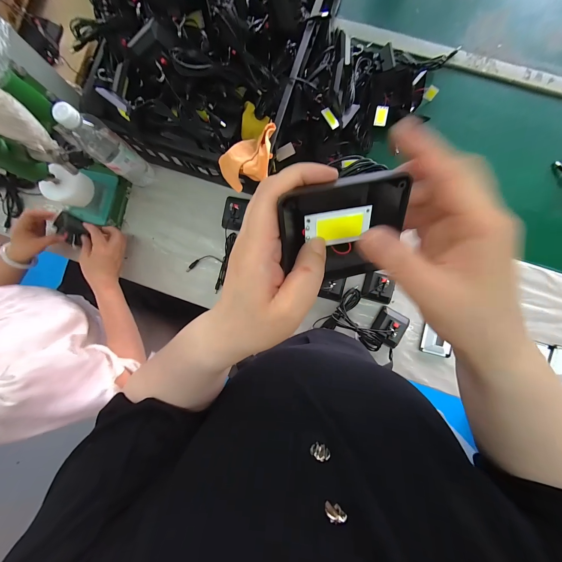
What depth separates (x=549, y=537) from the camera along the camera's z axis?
0.15 meters

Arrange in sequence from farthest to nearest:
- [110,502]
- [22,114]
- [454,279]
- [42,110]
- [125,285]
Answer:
[125,285] > [42,110] > [22,114] > [110,502] > [454,279]

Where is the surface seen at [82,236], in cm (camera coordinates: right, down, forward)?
(-45.2, -10.2, 56.6)

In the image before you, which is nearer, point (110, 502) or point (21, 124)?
point (110, 502)

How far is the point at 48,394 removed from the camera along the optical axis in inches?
15.14

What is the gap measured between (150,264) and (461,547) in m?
0.69

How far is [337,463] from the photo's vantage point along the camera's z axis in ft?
0.56

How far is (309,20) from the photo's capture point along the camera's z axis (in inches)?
19.08

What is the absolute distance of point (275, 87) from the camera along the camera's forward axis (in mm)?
489

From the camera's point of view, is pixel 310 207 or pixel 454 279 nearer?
pixel 454 279

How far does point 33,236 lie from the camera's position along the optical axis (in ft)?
1.96

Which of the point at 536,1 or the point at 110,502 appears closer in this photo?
the point at 110,502

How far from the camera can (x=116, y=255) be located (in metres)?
0.56

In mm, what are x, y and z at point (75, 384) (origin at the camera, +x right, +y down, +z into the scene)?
(-355, 179, 429)

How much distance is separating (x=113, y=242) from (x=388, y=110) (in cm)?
68.3

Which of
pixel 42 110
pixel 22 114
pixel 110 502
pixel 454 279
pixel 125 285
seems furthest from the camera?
pixel 125 285

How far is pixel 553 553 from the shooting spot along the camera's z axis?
0.15 metres

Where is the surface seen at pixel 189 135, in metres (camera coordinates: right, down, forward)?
(-0.182, -0.289, 0.492)

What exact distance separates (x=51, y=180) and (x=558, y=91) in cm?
116.0

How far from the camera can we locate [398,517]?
149 millimetres

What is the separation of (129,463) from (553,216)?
1165 millimetres

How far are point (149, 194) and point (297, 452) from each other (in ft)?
2.28

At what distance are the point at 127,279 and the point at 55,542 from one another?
55.4 cm
